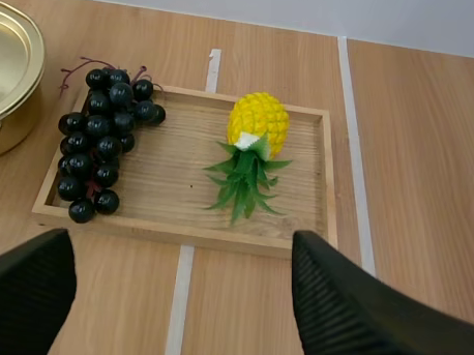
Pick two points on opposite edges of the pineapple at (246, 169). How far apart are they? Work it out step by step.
Actual size ≈ 12.1 cm
Opposite edges: (236, 219), (262, 92)
Size in the image = √((262 - 236)² + (219 - 92)²) = 130 px
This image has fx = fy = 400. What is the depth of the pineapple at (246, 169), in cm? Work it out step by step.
Depth = focal length × actual size / size in the image = 400 × 12.1 / 130 = 37.2 cm
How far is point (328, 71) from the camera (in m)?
0.496
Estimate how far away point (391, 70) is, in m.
0.510
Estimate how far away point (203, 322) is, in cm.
32.0
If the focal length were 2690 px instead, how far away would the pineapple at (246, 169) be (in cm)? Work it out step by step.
Depth = focal length × actual size / size in the image = 2690 × 12.1 / 130 = 250.4 cm
